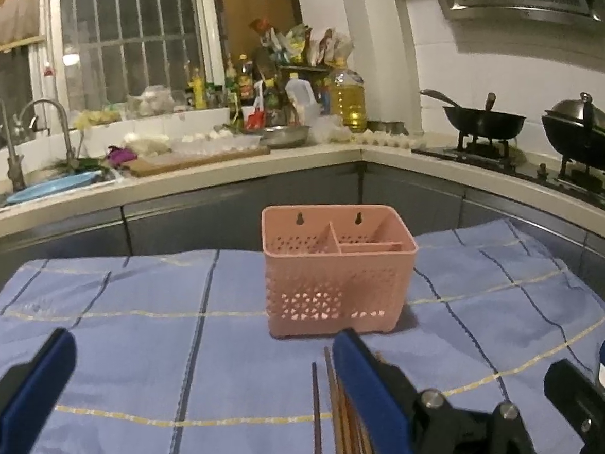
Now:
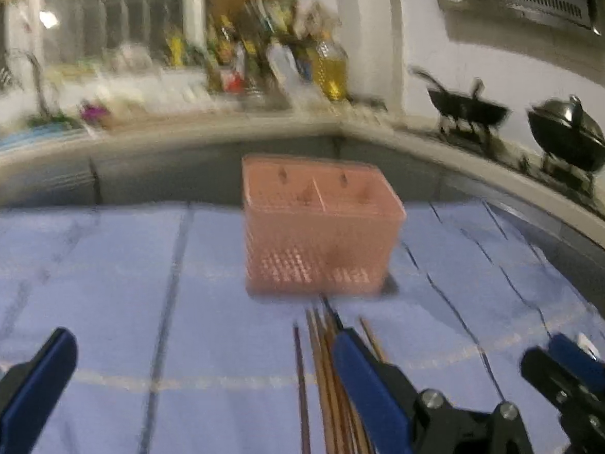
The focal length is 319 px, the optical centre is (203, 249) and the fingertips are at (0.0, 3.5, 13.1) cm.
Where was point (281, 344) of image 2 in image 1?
[300, 382]
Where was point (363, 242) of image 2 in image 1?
[379, 279]
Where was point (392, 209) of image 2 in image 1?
[406, 244]
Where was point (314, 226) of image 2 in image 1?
[331, 266]
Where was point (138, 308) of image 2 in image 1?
[166, 350]
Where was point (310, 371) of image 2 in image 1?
[326, 408]
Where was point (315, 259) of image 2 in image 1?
[332, 298]
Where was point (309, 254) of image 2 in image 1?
[327, 293]
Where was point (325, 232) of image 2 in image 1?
[341, 272]
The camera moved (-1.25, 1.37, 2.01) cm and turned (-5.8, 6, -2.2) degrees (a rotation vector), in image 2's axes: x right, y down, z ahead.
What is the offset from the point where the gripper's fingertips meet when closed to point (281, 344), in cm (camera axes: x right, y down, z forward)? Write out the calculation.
Match in image 1: (300, 382)
Lens distortion: too large to triangulate
Estimated depth ≈ 27.2 cm
Right of the camera ≈ 7.0 cm
Down from the camera ≈ 8.6 cm
Offset = (right, down, depth) - fingertips = (7.0, 8.6, 27.2) - (0.0, 3.5, 13.1) = (7.0, 5.1, 14.1) cm
If I closed now, would that point be between the fingertips? no
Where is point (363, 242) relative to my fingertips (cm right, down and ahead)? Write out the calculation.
Match in image 1: (379, 279)
Lens distortion: too large to triangulate
Estimated depth ≈ 28.7 cm
Right of the camera ≈ 15.7 cm
Down from the camera ≈ -0.6 cm
Offset = (right, down, depth) - fingertips = (15.7, -0.6, 28.7) - (0.0, 3.5, 13.1) = (15.7, -4.1, 15.6) cm
If I closed now, would that point be between the fingertips? no
